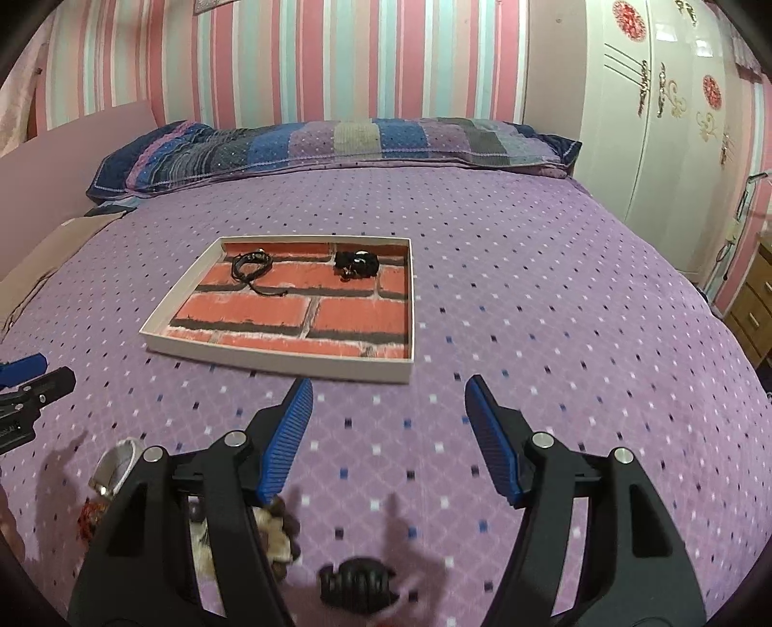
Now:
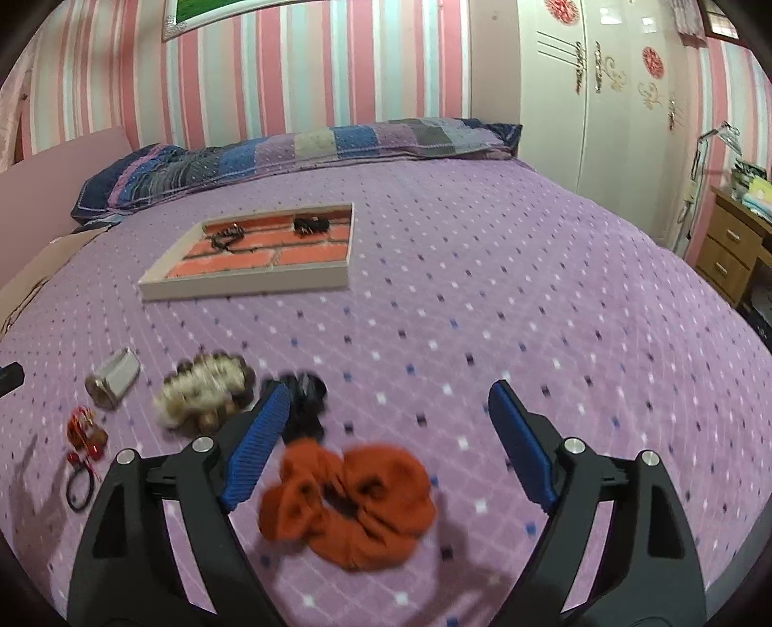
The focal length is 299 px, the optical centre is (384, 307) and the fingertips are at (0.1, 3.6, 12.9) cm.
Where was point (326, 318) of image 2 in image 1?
[382, 433]
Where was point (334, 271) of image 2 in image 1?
[390, 366]
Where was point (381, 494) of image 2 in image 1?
out of view
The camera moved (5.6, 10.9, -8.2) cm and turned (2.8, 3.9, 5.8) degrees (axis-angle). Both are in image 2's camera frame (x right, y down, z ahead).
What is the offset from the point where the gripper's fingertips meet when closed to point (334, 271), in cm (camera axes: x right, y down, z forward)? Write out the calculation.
Same point in image 1: (390, 366)
Lens distortion: small
Without the rotation = (390, 366) rotated by (-2.8, -3.9, -5.8) degrees = (376, 381)
Shift in y = 381 − 271 = 110 px
Pixels from centre = 381 − 307 = 74 px
Depth = (focal length × move down − pixels from centre × move ahead) / shift = (299 × 10.9 − 74 × (-8.2)) / 110 = (3259.1 − (-606.8)) / 110 = 3865.9 / 110 = 35.1 cm
Right of the camera = (x − centre x) × depth / focal length = (334 − 384) × 35.1 / 299 = -5.9 cm
Down from the camera = (y − centre y) × depth / focal length = (271 − 307) × 35.1 / 299 = -4.2 cm
Offset = (right, down, depth) − fingertips = (-5.9, -4.2, 35.1) − (0.1, 3.6, 12.9) = (-6.0, -7.8, 22.2) cm
Would closing now pinch that exact spot? no
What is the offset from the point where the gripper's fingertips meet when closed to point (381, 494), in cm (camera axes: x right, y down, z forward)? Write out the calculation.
Same point in image 1: out of view, so can't triangulate
Depth by eye ≈ 12.0 cm
Right of the camera ≈ -0.2 cm
Down from the camera ≈ 8.8 cm
Offset = (right, down, depth) − fingertips = (-0.2, 8.8, 12.0) − (0.1, 3.6, 12.9) = (-0.3, 5.2, -0.9) cm
Would closing now pinch that exact spot? no
